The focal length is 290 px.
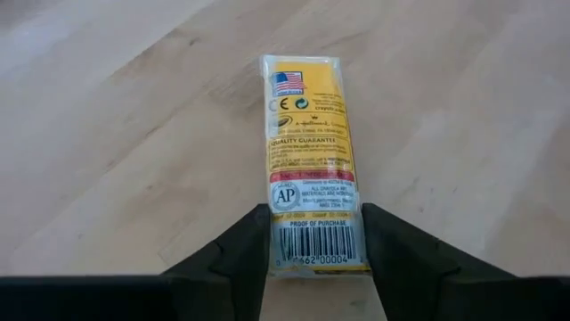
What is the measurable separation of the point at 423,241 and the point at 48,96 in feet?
0.566

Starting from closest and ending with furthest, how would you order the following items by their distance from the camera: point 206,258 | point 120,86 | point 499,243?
point 206,258
point 499,243
point 120,86

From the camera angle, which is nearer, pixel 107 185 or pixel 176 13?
pixel 107 185

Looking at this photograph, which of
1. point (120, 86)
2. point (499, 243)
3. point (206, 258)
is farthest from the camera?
point (120, 86)

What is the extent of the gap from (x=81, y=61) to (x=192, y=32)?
0.059 metres

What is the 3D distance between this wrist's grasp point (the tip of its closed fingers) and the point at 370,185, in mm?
26

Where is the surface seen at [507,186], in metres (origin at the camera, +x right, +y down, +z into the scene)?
(0.088, 0.009, 0.114)

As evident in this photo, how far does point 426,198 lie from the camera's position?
0.113 metres

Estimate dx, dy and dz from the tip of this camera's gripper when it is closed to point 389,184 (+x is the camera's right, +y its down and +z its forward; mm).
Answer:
(31, -11, 6)

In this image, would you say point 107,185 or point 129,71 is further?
point 129,71

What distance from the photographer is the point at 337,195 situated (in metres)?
0.095

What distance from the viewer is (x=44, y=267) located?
0.106 meters

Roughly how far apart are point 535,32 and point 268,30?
13.6cm

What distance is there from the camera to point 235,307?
62mm

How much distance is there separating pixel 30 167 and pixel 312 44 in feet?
0.461

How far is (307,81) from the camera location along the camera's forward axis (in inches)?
4.36

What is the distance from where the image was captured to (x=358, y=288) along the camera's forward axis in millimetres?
99

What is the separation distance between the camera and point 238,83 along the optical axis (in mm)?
138

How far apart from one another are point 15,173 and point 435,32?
0.680ft

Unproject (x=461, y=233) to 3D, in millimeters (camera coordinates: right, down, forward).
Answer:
(65, 26, 107)

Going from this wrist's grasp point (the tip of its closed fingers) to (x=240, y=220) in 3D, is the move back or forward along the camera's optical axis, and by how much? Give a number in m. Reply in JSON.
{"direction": "back", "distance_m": 0.020}

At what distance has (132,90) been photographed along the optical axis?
5.44 inches

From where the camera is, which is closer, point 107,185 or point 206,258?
point 206,258

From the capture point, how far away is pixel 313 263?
8.7 cm

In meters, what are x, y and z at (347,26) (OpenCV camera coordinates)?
(0.032, -0.072, 0.151)

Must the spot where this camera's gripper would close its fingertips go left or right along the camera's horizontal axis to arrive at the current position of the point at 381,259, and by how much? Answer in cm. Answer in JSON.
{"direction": "right", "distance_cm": 1.8}

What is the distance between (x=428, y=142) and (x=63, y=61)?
0.600 ft
